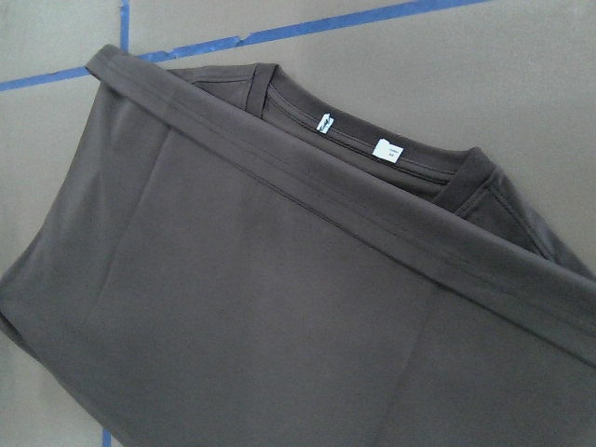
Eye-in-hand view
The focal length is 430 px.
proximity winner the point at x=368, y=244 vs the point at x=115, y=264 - the point at x=368, y=244
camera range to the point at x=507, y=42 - 29.0 centimeters
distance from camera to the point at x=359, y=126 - 32.0 centimeters
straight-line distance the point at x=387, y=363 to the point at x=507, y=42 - 23.4 centimeters
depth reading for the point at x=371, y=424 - 29.8 centimeters
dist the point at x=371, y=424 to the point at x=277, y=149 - 21.0 centimeters
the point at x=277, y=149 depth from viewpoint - 33.3 centimeters
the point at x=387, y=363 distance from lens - 30.0 centimeters
